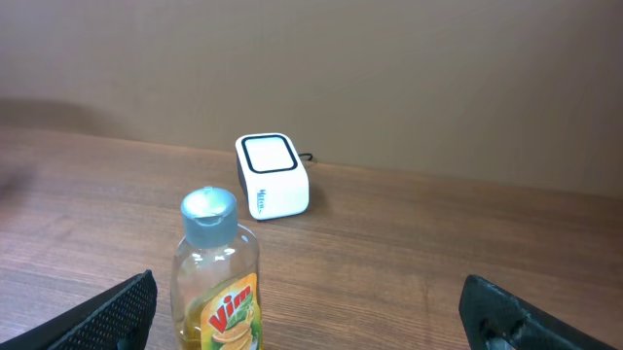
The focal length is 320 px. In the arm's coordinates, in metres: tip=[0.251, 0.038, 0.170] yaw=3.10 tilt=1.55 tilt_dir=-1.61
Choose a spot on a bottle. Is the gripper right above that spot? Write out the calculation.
Bottle: pixel (215, 291)
Going straight down, the gripper lands: below the image
Offset right in the image ~ -0.052 m
Offset up in the image ~ 0.069 m
Image right, in the arm's axes = (cos(yaw), sin(yaw)) = (cos(3.10), sin(3.10)) = (-0.999, 0.042)
Image up, in the arm's axes = (-sin(yaw), cos(yaw)) = (-0.042, -0.999)
Move = offset right * image right + offset up * image up = -0.052 * (-0.999, 0.042) + 0.069 * (-0.042, -0.999) = (0.049, -0.071) m
New position = tip + move = (0.251, 0.038) + (0.049, -0.071) = (0.300, -0.033) m
Distance to move = sqrt(0.049**2 + (-0.071)**2) = 0.086 m
Lined up (within 0.02 m)? 0.086 >= 0.02, so no
